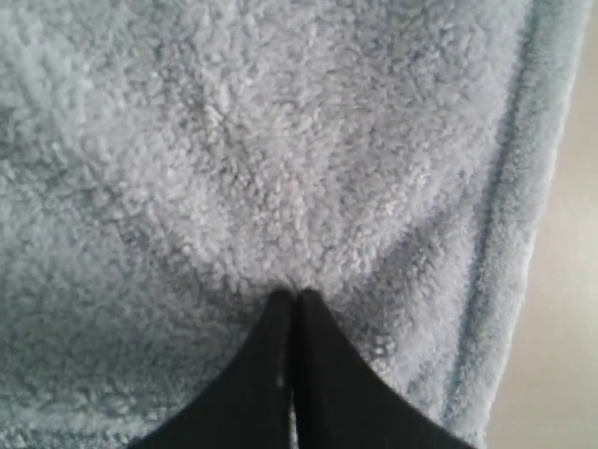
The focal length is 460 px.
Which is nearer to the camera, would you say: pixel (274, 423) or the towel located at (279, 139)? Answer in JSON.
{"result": "pixel (274, 423)"}
